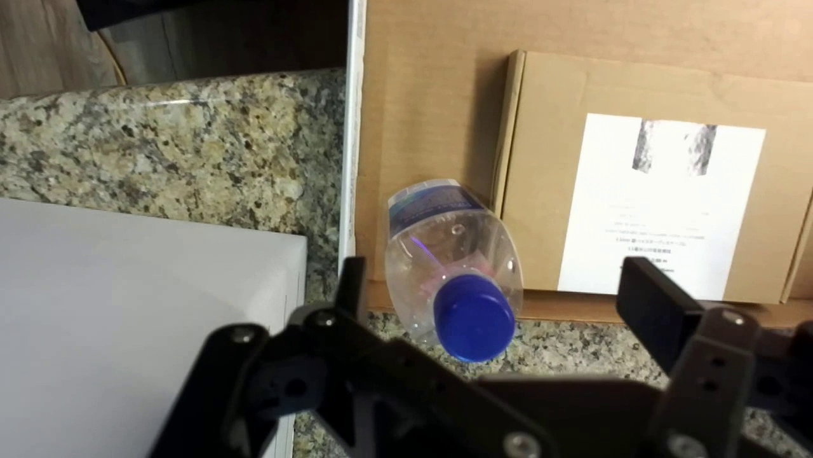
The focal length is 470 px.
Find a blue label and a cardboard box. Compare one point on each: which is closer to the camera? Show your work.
Blue label: pixel (433, 201), depth ≈ 26.5 cm
Cardboard box: pixel (639, 140), depth ≈ 31.6 cm
Depths: 26.5 < 31.6
Closer to the camera: blue label
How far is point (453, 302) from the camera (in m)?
0.195
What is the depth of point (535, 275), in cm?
33.6
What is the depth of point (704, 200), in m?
0.328
